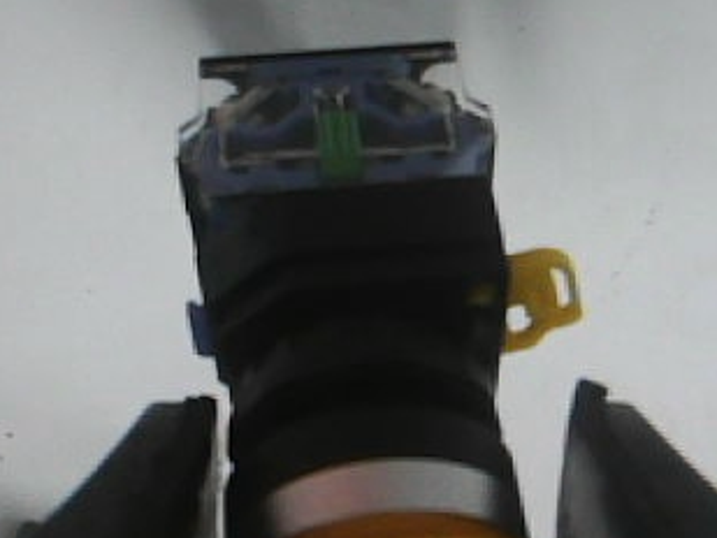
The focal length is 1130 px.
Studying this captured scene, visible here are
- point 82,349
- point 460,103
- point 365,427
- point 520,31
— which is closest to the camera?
point 365,427

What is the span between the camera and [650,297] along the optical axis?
0.637ft

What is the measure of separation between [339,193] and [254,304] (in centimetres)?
1.4

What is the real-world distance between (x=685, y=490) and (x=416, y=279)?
3.3 cm

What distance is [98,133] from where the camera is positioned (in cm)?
18.3

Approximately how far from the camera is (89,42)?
0.563ft

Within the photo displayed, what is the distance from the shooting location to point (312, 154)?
12.0 cm

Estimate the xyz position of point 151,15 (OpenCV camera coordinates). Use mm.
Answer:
(-30, -37, 167)

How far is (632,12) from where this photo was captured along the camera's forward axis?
0.525 ft

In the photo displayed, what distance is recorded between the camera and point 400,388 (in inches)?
4.28

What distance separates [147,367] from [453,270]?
0.380 ft

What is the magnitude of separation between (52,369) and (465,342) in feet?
0.406

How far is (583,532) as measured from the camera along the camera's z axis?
0.371ft

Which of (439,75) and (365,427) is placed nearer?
(365,427)

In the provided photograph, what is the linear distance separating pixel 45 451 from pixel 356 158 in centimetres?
14.0

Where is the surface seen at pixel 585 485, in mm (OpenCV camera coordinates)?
(22, 21, 113)

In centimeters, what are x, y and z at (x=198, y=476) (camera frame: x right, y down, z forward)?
(-1.6, 2.1, 11.5)

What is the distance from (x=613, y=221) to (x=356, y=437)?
96 mm

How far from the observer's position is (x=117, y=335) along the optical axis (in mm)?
212

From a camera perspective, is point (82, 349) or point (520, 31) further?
point (82, 349)

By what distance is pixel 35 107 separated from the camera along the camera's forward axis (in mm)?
180

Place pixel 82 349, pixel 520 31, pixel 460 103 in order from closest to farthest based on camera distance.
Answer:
pixel 460 103 → pixel 520 31 → pixel 82 349
